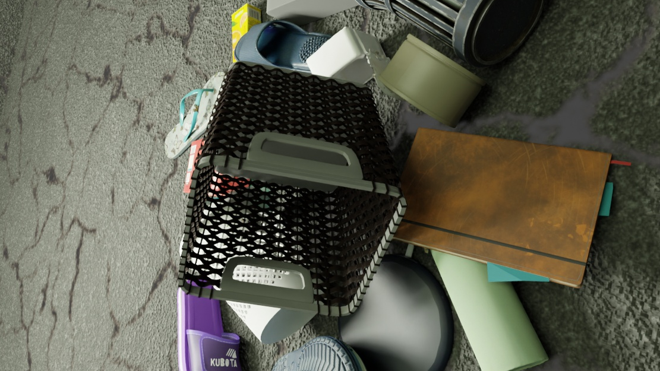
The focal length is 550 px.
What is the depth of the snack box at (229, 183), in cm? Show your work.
Edge pixels: (183, 184), (248, 184)
True size ≈ 12.8 cm
Apparent size = 248 - 183 = 65 px
Depth = focal length × true size / apparent size = 550 × 12.8 / 65 = 108.3 cm
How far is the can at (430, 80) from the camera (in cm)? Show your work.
Edge pixels: (391, 58), (468, 107)
True size ≈ 12.6 cm
Apparent size = √((468 - 391)² + (107 - 58)²) = 91 px
Depth = focal length × true size / apparent size = 550 × 12.6 / 91 = 76.2 cm
